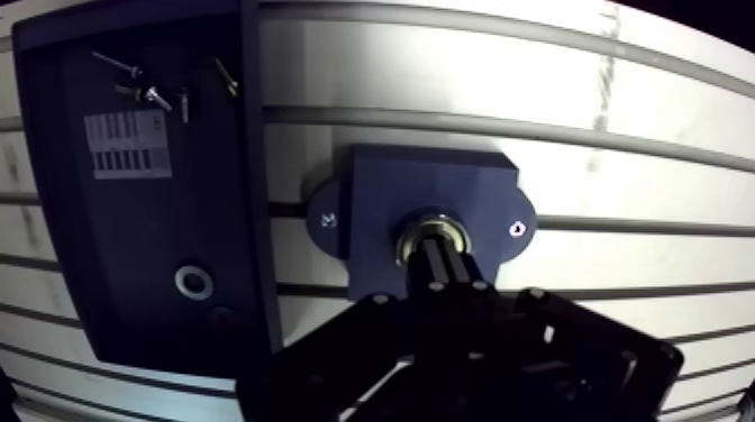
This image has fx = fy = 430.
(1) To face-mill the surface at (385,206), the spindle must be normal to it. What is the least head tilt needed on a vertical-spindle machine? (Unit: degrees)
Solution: 2 degrees.
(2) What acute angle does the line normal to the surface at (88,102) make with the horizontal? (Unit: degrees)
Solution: 90 degrees.
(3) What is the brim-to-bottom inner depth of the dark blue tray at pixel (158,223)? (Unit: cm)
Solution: 2.6 centimeters.
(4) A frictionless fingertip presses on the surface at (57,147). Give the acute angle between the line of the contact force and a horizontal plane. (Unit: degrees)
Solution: 18 degrees.
